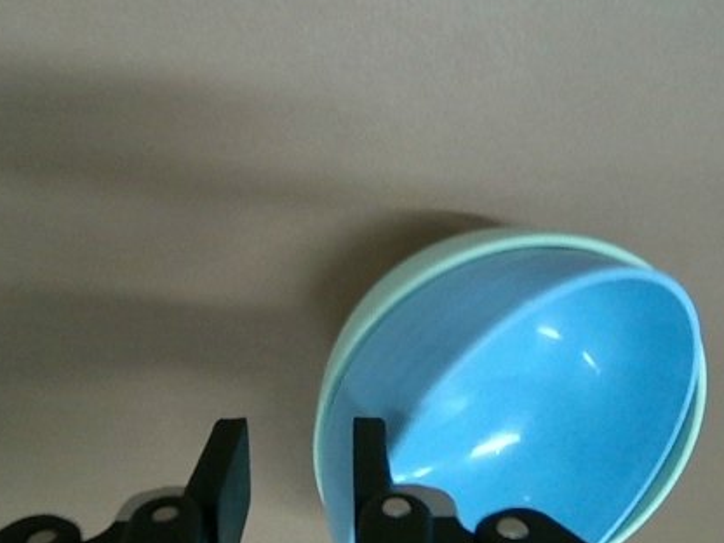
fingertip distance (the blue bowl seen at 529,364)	109 mm
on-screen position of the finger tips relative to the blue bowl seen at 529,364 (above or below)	below
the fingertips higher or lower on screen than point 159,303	lower
